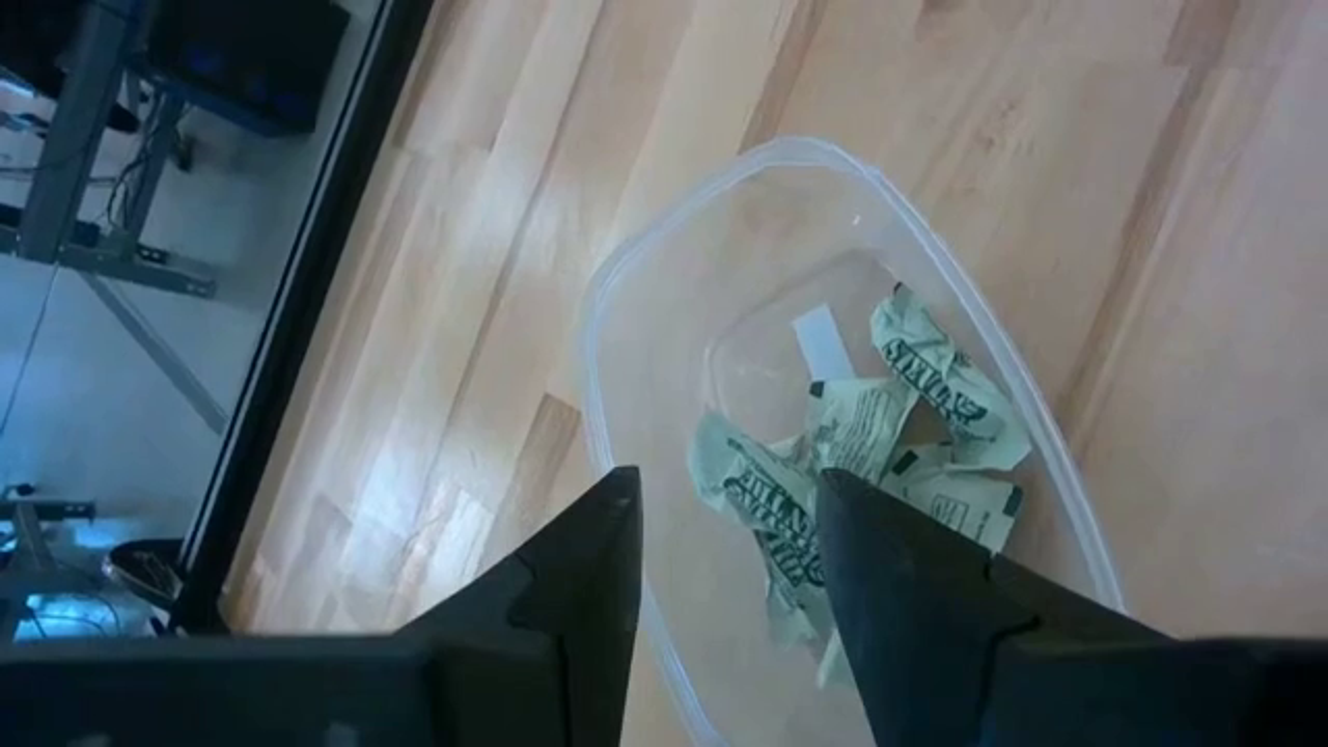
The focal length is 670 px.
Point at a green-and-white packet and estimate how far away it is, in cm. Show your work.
Position in the image: (916, 345)
Edge pixels: (893, 294), (1002, 470)
Size in the image = √((1002 - 893)² + (470 - 294)²) = 207 px
True size ≈ 5.1 cm
Distance from the camera = focal length · true size / size in the image = 670 · 5.1 / 207 = 16.5 cm
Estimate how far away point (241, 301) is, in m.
2.26
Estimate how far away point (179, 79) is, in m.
1.87
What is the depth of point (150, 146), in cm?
230.3
